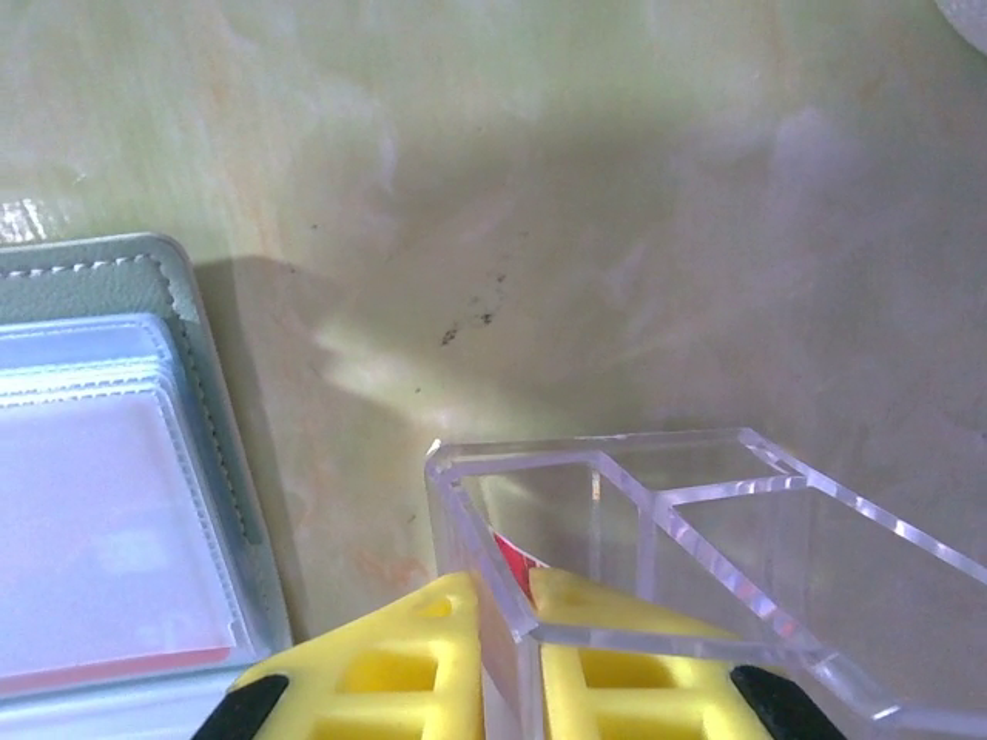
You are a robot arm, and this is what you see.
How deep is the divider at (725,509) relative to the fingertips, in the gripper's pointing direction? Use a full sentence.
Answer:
Ignoring sideways offset, the divider at (725,509) is ahead of the fingertips along the gripper's axis by 3.0 centimetres.
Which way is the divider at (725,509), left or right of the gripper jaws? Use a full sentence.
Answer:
Relative to my fingers, the divider at (725,509) is on my right.
